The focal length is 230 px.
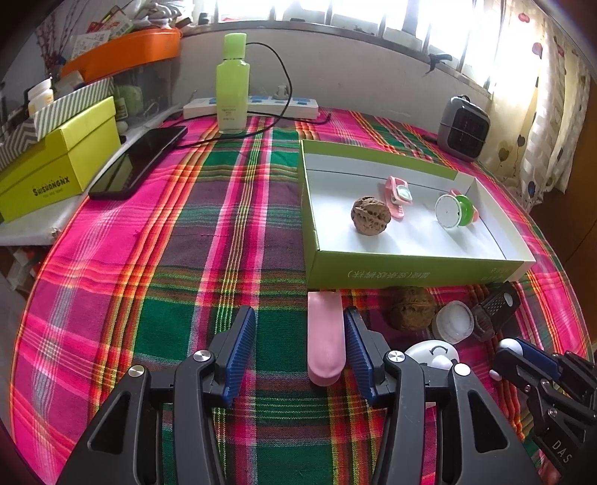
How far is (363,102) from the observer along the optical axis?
0.508 m

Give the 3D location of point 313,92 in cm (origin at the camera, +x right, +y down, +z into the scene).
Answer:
(3.9, -41.6, 48.7)

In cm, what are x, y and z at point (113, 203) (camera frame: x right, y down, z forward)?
(-19.2, -5.3, 17.8)

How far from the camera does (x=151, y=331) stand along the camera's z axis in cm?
11.1

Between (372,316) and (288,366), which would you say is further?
(372,316)

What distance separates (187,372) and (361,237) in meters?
0.152

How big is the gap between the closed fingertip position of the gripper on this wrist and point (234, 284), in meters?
0.044

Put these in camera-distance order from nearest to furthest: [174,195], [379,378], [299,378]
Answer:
[379,378] < [299,378] < [174,195]

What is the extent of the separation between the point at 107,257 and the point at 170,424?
0.441 feet

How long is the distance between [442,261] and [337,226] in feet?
0.284

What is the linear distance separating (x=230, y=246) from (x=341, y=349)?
0.103 meters

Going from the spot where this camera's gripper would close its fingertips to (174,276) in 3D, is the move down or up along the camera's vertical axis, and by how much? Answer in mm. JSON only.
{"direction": "up", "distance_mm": 20}

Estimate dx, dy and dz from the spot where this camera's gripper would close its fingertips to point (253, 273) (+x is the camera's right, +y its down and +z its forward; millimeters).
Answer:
(-29, -22, 16)

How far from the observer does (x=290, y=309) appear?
133 millimetres

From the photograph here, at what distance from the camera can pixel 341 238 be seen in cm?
17.3

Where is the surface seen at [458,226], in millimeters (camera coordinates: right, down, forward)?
(176, -30, 208)

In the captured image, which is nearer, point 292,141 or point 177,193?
point 177,193

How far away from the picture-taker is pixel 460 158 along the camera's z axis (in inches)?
15.04

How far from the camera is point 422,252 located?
0.175 metres

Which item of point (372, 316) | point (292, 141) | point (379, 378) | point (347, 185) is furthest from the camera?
point (292, 141)

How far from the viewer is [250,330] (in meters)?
0.108

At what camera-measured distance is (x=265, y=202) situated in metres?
0.193

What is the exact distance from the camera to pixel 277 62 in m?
0.422

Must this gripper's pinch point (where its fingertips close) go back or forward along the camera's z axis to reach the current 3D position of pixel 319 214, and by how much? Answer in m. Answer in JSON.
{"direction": "forward", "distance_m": 0.057}

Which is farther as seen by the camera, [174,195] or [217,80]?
[217,80]

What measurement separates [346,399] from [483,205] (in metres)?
0.283

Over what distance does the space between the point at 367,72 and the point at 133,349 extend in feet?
2.252
